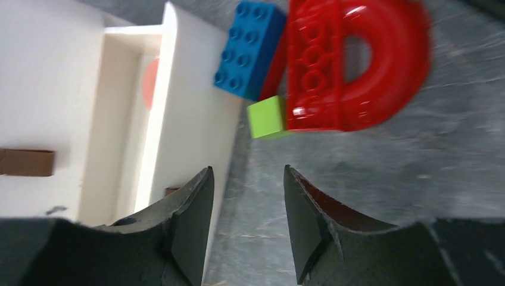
After flipping this image so top swaps with bottom, is the white organiser tray seen at (132, 150) on the right or left?
Left.

If the robot grabbed at the view's centre and missed the white organiser tray seen at (132, 150), which way should the next attempt move, left or right?
Left.

